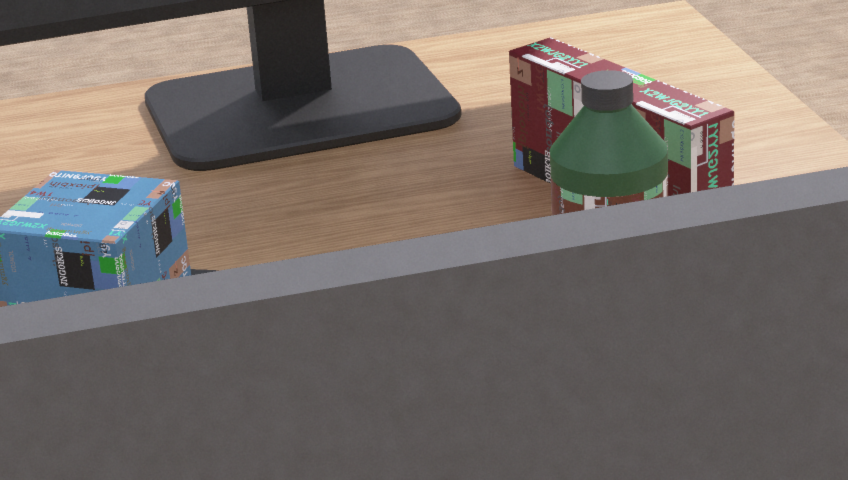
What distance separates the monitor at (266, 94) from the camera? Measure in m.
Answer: 1.50
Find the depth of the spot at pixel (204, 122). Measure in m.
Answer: 1.47
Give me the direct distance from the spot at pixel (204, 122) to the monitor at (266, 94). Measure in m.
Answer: 0.06
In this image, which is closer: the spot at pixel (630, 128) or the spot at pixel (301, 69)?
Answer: spot at pixel (630, 128)
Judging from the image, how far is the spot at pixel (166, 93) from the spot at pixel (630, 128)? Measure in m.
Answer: 0.51
